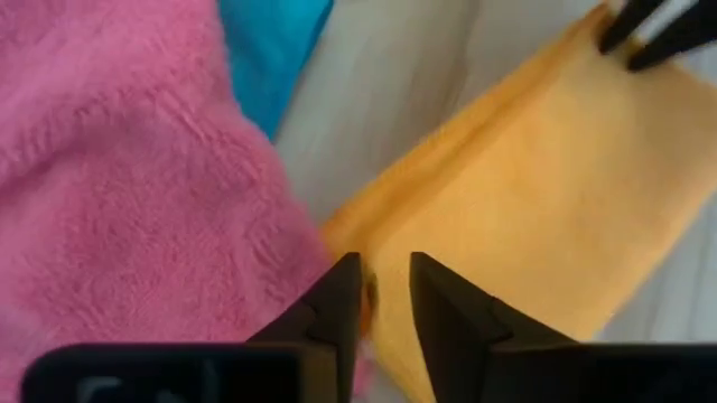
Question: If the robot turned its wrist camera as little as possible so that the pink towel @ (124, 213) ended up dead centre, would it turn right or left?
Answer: left

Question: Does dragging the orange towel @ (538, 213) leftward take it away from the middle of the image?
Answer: no

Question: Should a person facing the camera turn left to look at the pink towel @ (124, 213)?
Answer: no

